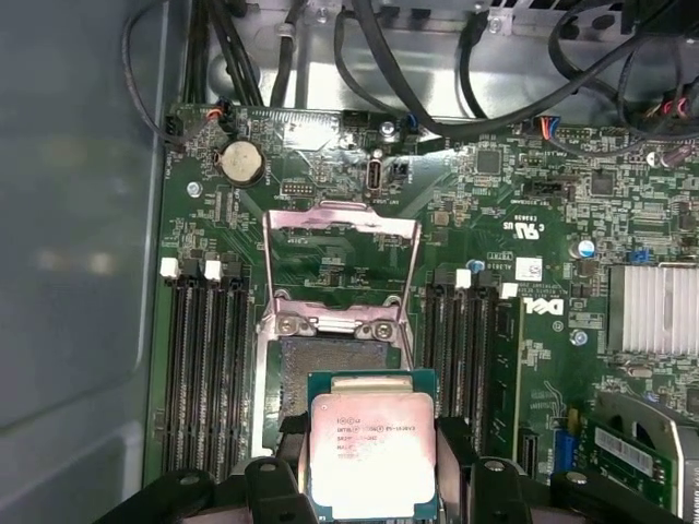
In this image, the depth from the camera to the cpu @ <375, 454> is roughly 14.3 cm.
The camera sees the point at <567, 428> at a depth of 21.1 cm.
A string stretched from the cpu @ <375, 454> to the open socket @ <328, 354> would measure 7.2 cm.
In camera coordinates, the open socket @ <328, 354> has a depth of 21.0 cm.
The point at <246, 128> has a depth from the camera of 21.8 cm.
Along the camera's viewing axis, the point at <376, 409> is 14.5 cm out.
